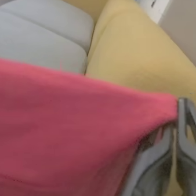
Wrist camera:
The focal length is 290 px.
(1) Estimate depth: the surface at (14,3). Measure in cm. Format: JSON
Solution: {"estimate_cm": 204}
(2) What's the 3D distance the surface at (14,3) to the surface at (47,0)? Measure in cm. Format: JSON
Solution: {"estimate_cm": 52}
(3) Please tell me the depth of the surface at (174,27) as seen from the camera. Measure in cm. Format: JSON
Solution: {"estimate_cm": 153}
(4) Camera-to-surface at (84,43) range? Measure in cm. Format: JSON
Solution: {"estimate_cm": 189}
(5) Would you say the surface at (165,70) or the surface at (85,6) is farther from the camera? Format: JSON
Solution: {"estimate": "surface at (85,6)"}
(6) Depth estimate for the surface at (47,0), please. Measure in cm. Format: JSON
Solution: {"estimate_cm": 251}
